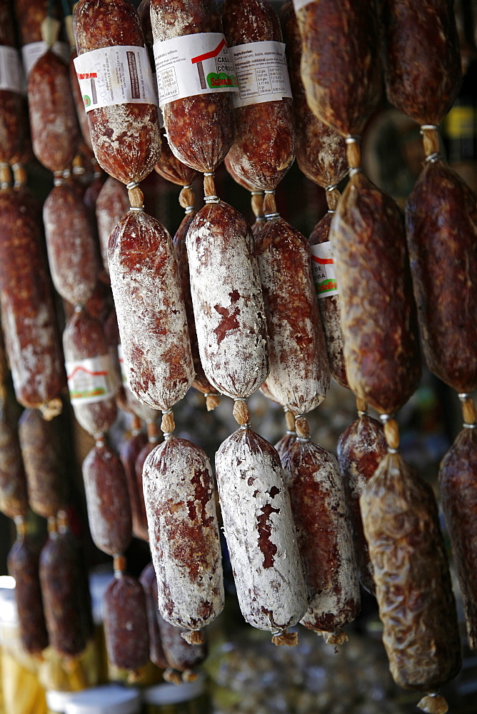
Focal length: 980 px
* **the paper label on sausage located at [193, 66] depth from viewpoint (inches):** 23.9
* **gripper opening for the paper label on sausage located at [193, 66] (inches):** 1.9
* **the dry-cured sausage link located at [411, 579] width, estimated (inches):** 1.7
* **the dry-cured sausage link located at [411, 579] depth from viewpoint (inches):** 22.9
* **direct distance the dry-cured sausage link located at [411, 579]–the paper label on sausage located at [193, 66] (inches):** 13.3
